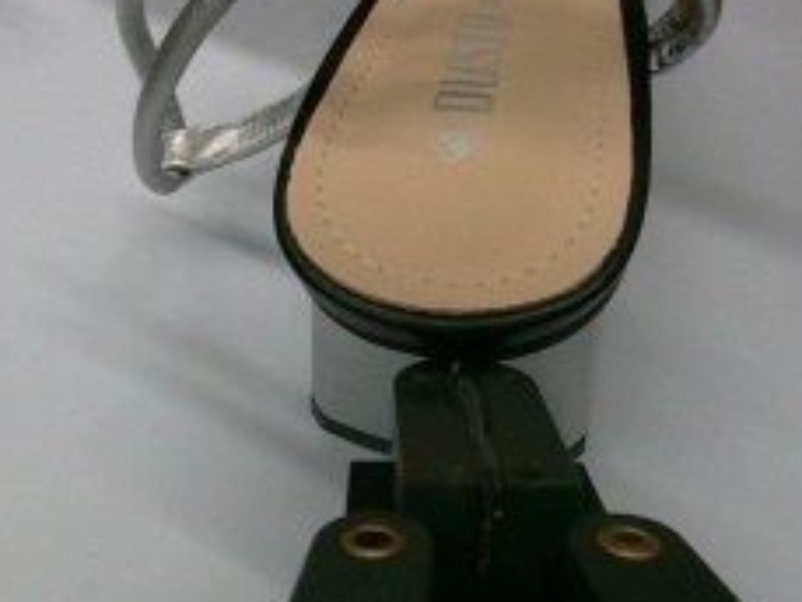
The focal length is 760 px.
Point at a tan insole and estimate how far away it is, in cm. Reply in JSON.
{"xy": [457, 201], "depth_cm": 9.9}
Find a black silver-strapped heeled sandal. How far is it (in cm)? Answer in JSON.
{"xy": [467, 120], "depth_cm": 11.0}
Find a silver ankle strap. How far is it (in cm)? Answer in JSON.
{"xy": [183, 152], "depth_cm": 17.1}
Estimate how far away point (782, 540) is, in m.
0.138
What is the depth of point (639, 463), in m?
0.146
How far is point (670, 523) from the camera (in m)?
0.140
